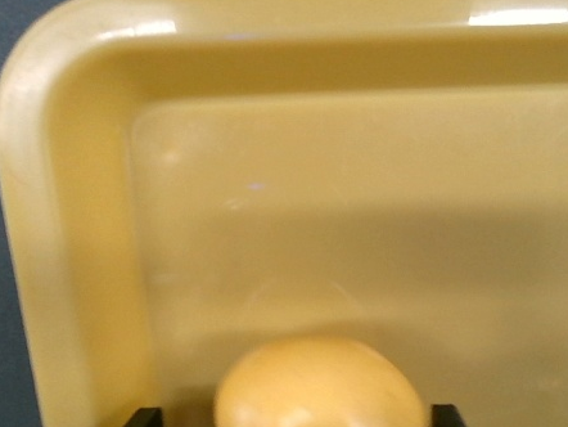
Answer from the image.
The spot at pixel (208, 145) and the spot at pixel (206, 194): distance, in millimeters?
15 millimeters
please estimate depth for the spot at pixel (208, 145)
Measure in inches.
6.4 inches
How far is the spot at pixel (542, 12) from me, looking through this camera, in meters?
0.143 meters
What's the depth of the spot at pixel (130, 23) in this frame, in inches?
5.4 inches
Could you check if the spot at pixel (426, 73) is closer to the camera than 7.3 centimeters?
no
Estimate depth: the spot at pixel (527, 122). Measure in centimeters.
16.6 centimeters
